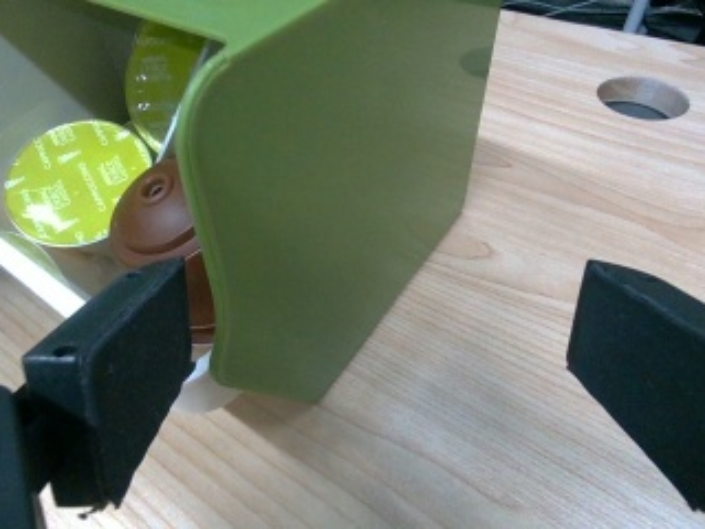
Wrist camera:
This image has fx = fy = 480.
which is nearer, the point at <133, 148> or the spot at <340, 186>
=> The spot at <340, 186>
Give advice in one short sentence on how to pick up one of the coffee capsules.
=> Grip the capsule gently by its rim or sides so that its foil lid isn't pierced.
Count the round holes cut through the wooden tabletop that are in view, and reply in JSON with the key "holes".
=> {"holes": 1}
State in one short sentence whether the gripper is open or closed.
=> The gripper is open, with its two black fingers spread apart.
